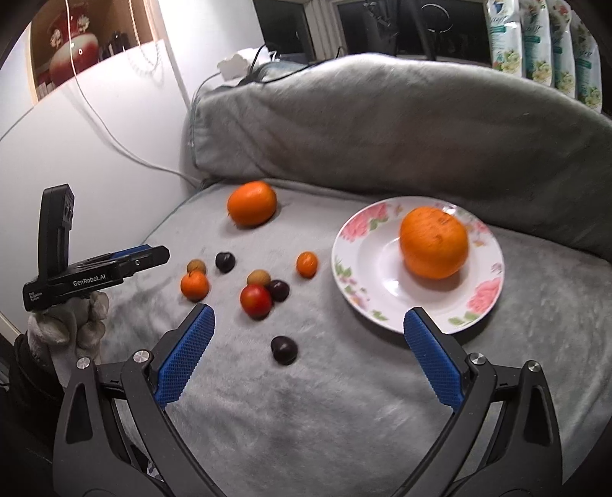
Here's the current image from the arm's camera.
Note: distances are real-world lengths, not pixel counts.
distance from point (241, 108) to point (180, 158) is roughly 8.1 inches
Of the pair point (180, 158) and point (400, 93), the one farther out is point (180, 158).
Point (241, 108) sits 13.5 inches from the camera.
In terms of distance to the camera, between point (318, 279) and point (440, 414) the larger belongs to point (318, 279).
